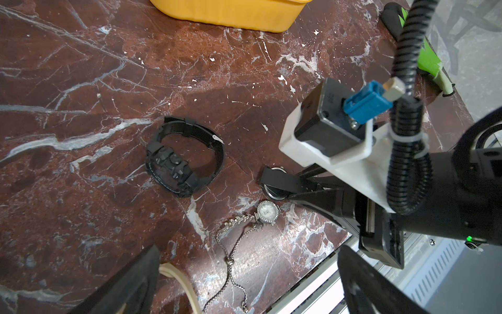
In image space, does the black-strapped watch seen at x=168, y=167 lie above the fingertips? Yes.
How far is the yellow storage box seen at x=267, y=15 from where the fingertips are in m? About 0.284 m.
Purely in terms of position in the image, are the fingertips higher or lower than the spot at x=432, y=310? Higher.
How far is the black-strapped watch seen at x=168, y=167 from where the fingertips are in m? About 0.095 m.
